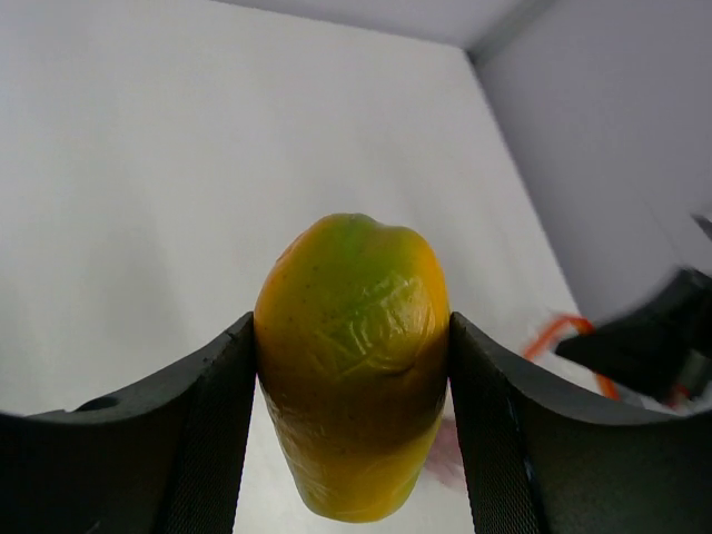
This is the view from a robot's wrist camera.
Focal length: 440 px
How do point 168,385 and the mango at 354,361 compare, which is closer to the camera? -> Point 168,385.
